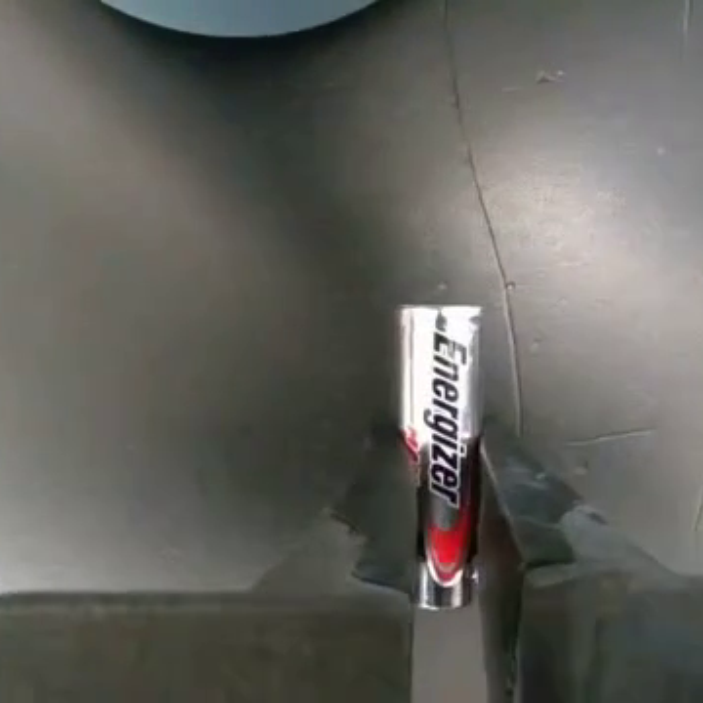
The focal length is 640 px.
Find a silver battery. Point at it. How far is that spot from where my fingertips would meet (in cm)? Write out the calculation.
Where the fingertips would meet: pixel (414, 463), depth ≈ 10.9 cm
Silver battery: pixel (440, 401), depth ≈ 9.5 cm
Ahead = object depth − fingertip depth = 9.5 − 10.9 = -1.4 cm
Right of the fingertips ≈ 0.3 cm
Down from the fingertips ≈ -1.2 cm
Total distance = √(ahead² + right² + down²) = √((-1.4)² + 0.3² + (-1.2)²) = 1.9 cm
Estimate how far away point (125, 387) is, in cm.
10.5
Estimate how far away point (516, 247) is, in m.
0.101
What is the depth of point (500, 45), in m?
0.097
